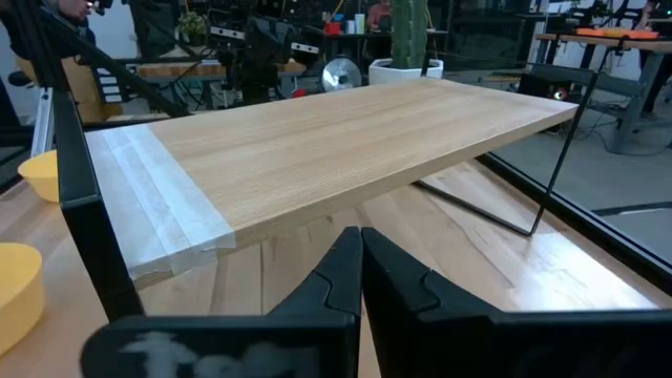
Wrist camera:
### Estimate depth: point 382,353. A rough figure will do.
About 8 cm.

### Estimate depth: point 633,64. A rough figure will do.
About 267 cm.

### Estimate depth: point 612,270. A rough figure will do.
About 34 cm.

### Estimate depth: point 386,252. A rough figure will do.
About 8 cm.

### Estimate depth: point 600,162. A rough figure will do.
About 266 cm.

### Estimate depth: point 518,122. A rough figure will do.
About 29 cm.

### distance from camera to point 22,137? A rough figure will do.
About 66 cm.

